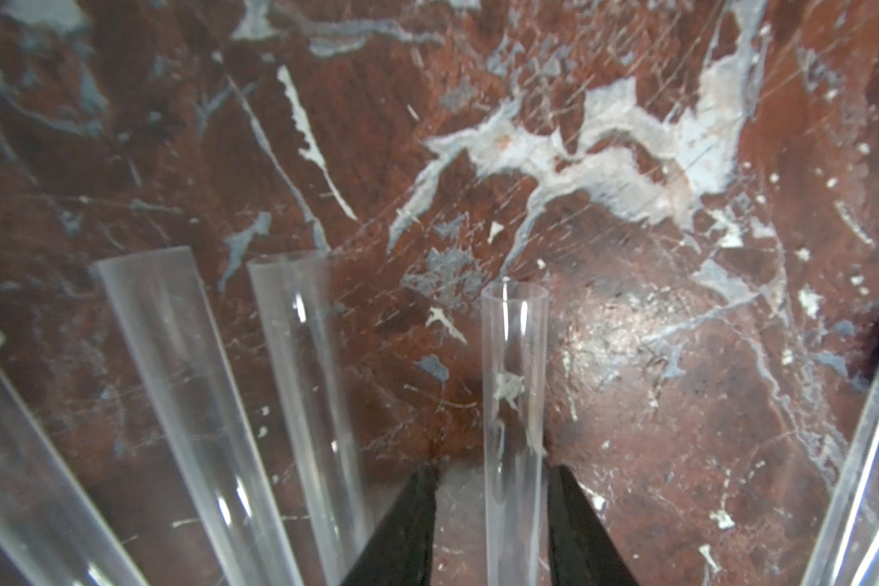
Prompt: Along the approach direction, how far must the gripper still advance to reach the uncapped test tube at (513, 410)? Tell me briefly.
Response: 0.009 metres in the pointing direction.

Prompt: Where does the uncapped test tube sit laterally compared with the fingertips? Tell me briefly.
Response: Roughly 0.006 metres right for the uncapped test tube.

Prompt: Going by the picture from the wrist, should the gripper shift up or shift down to point at the uncapped test tube? Answer in a sentence.
Response: Shift up.

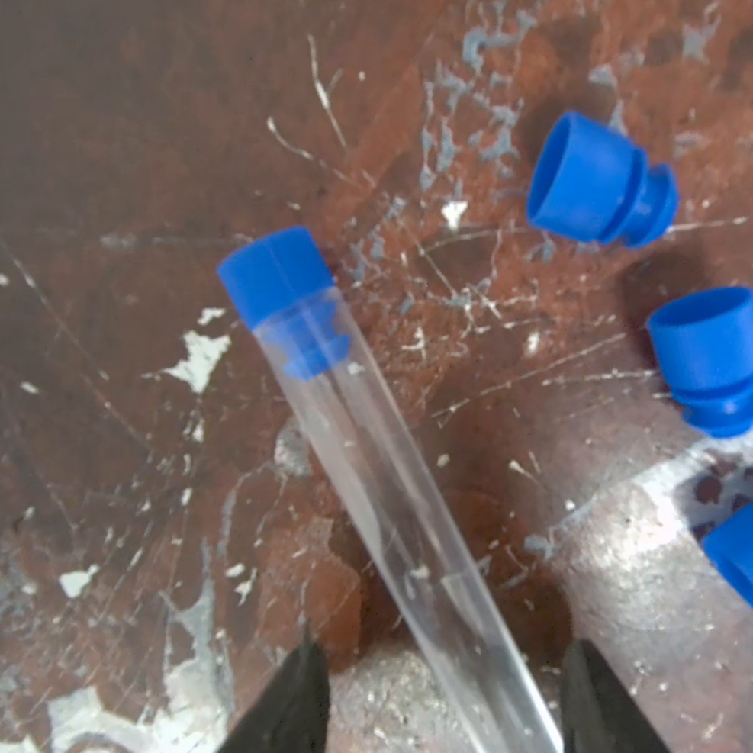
Prompt: Along the approach direction, how far must the gripper still advance to reach the blue stopper at (277, 272)? Tell me briefly.
Response: 0.014 metres in the pointing direction.

Prompt: Where does the blue stopper at (277, 272) sit laterally compared with the fingertips? Tell me briefly.
Response: Roughly 0.025 metres left for the blue stopper at (277, 272).

Prompt: Going by the picture from the wrist, should the gripper shift up or shift down to point at the blue stopper at (277, 272)? Answer in a sentence.
Response: Shift up.

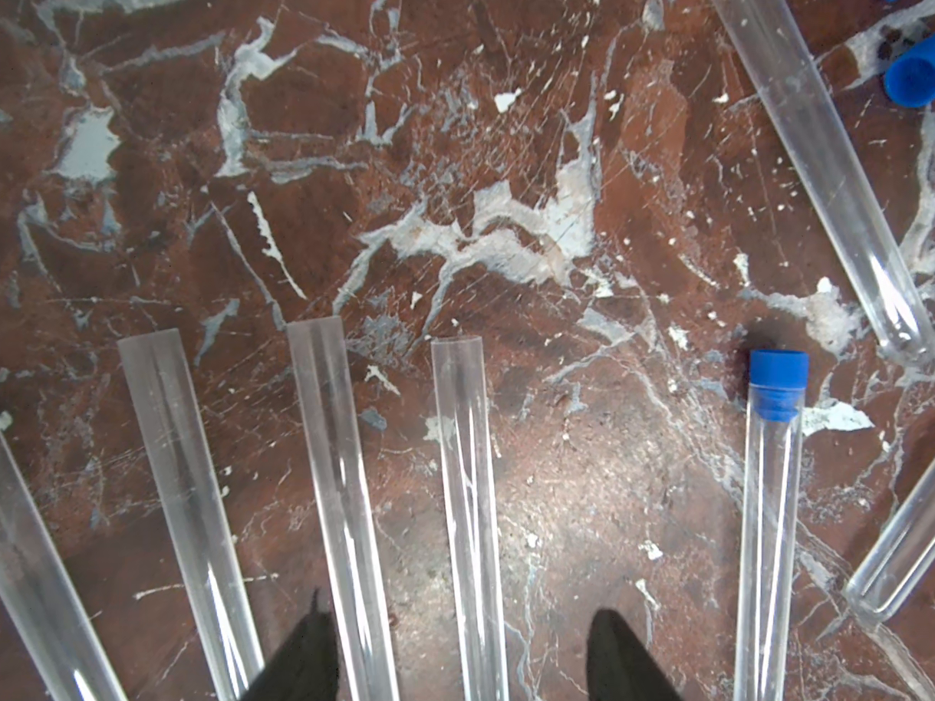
Prompt: Along the approach direction, how far must the gripper still advance to reach the loose stoppers? Tell me briefly.
Response: 0.106 metres in the pointing direction.

Prompt: Where does the loose stoppers sit laterally compared with the fingertips? Tell me briefly.
Response: Roughly 0.137 metres right for the loose stoppers.

Prompt: Going by the picture from the wrist, should the gripper shift up or shift down to point at the loose stoppers? Answer in a sentence.
Response: Shift up.

